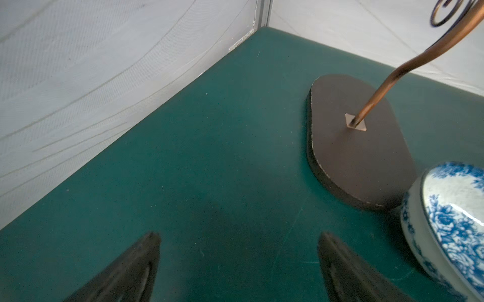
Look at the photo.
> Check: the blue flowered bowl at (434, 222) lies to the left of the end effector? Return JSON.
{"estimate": false}
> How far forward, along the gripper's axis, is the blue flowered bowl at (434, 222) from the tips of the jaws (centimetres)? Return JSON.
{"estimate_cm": 2.1}
